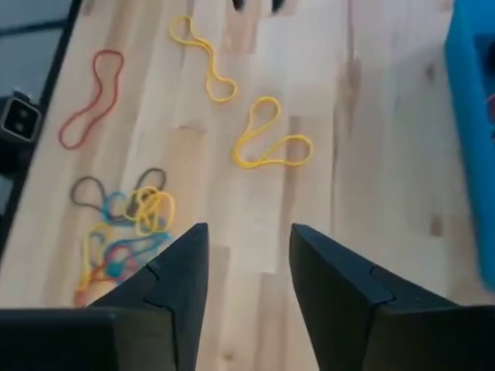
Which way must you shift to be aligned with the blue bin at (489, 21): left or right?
Right
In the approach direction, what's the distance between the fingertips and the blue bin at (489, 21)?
23.0 cm
